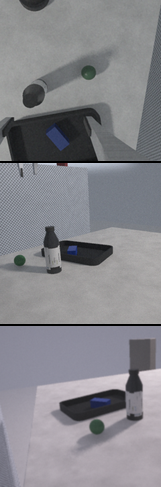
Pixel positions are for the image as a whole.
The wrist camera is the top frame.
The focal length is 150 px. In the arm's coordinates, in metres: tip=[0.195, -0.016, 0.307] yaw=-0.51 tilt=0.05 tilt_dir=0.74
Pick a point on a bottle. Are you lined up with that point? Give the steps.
Bottle: pixel (34, 93)
Spot straight below the gripper: (54, 79)
Offset right in the picture: about -0.040 m
Offset up in the picture: about -0.011 m
Picture right, in the arm's axes = (cos(yaw), sin(yaw)) = (cos(-0.51), sin(-0.51)) = (0.873, -0.488)
Picture up, in the arm's axes = (-sin(yaw), cos(yaw)) = (0.488, 0.873)
Move = offset right * picture right + offset up * picture up = -0.040 * (0.873, -0.488) + (-0.011) * (0.488, 0.873) = (-0.040, 0.010) m
Goal = tip + move = (0.195, -0.016) + (-0.040, 0.010) = (0.155, -0.006) m
Distance to move = sqrt((-0.040)^2 + 0.010^2) = 0.041 m
Lined up (within 0.02 m)? 0.041 >= 0.02, so no
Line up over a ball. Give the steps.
Ball: pixel (88, 72)
Spot straight below the gripper: (54, 79)
Offset right in the picture: about 0.096 m
Offset up in the picture: about 0.024 m
Picture right, in the arm's axes = (cos(yaw), sin(yaw)) = (cos(-0.51), sin(-0.51)) = (0.873, -0.488)
Picture up, in the arm's axes = (-sin(yaw), cos(yaw)) = (0.488, 0.873)
Move = offset right * picture right + offset up * picture up = 0.096 * (0.873, -0.488) + 0.024 * (0.488, 0.873) = (0.096, -0.026) m
Goal = tip + move = (0.195, -0.016) + (0.096, -0.026) = (0.291, -0.042) m
Distance to move = sqrt(0.096^2 + (-0.026)^2) = 0.099 m
Lined up before the move (within 0.02 m)? 0.099 >= 0.02, so no
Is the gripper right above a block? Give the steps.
Block: pixel (57, 137)
Spot straight below the gripper: (54, 79)
Offset right in the picture: about 0.009 m
Offset up in the picture: about -0.165 m
Picture right, in the arm's axes = (cos(yaw), sin(yaw)) = (cos(-0.51), sin(-0.51)) = (0.873, -0.488)
Picture up, in the arm's axes = (-sin(yaw), cos(yaw)) = (0.488, 0.873)
Move = offset right * picture right + offset up * picture up = 0.009 * (0.873, -0.488) + (-0.165) * (0.488, 0.873) = (-0.073, -0.148) m
Goal = tip + move = (0.195, -0.016) + (-0.073, -0.148) = (0.122, -0.164) m
Distance to move = sqrt((-0.073)^2 + (-0.148)^2) = 0.165 m
Lined up (within 0.02 m)? 0.165 >= 0.02, so no
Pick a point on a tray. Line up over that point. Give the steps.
Tray: pixel (42, 148)
Spot straight below the gripper: (54, 79)
Offset right in the picture: about -0.039 m
Offset up in the picture: about -0.217 m
Picture right, in the arm's axes = (cos(yaw), sin(yaw)) = (cos(-0.51), sin(-0.51)) = (0.873, -0.488)
Picture up, in the arm's axes = (-sin(yaw), cos(yaw)) = (0.488, 0.873)
Move = offset right * picture right + offset up * picture up = -0.039 * (0.873, -0.488) + (-0.217) * (0.488, 0.873) = (-0.140, -0.170) m
Goal = tip + move = (0.195, -0.016) + (-0.140, -0.170) = (0.055, -0.186) m
Distance to move = sqrt((-0.140)^2 + (-0.170)^2) = 0.220 m
Lined up before the move (within 0.02 m)? 0.220 >= 0.02, so no
